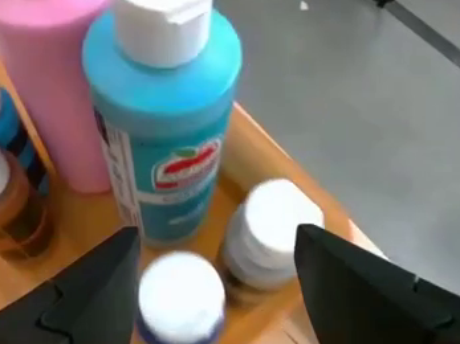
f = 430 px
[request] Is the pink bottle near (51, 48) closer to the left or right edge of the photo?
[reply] left
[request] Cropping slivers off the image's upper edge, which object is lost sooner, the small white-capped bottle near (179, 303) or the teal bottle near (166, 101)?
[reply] the teal bottle
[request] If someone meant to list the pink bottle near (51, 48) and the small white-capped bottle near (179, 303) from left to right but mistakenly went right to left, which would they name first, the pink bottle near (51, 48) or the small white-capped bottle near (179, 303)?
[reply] the small white-capped bottle
